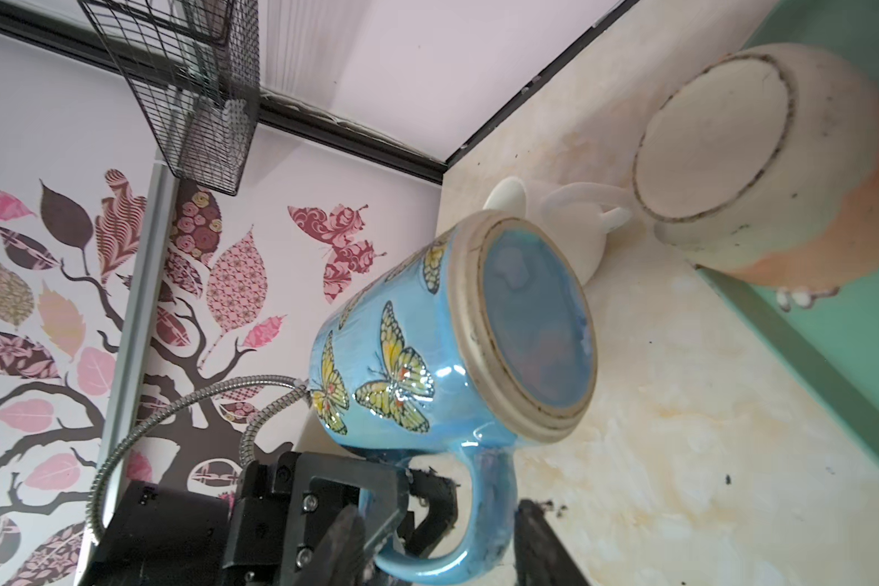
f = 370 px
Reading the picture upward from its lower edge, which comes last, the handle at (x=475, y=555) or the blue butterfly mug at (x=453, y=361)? The blue butterfly mug.
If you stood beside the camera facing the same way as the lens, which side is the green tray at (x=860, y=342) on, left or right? Right.
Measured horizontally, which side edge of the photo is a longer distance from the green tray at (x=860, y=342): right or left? Left.
